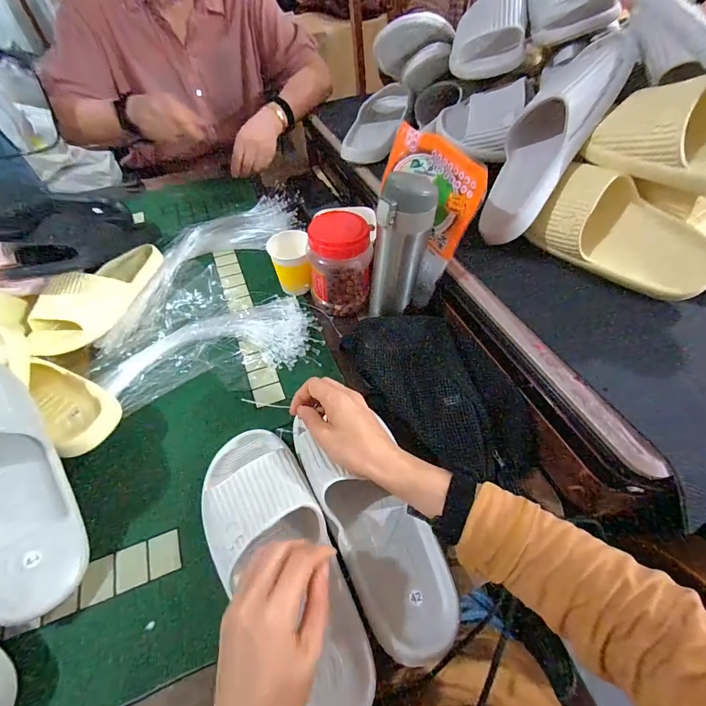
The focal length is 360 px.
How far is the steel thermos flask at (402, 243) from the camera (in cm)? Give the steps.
Edges: (413, 173), (389, 315)
Real size ~ 18.5 cm
Size in the image = sqrt((413 - 389)**2 + (315 - 173)**2) = 144 px
Distance = focal length * real size / size in the image = 360 * 18.5 / 144 = 46.2 cm
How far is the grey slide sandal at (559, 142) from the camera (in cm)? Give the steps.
Edges: (626, 28), (483, 239)
Real size ~ 31.4 cm
Size in the image = sqrt((626 - 483)**2 + (239 - 28)**2) = 255 px
Distance = focal length * real size / size in the image = 360 * 31.4 / 255 = 44.3 cm
